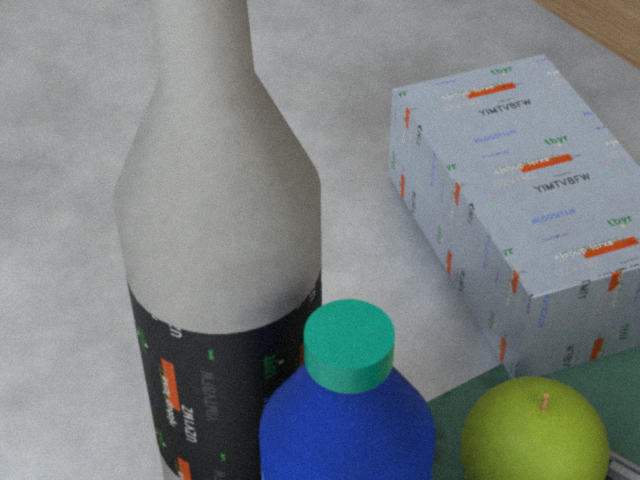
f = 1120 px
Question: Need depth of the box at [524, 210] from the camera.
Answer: 22.6 inches.

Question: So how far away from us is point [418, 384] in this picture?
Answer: 22.8 inches.

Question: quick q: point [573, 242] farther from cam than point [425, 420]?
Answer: Yes.

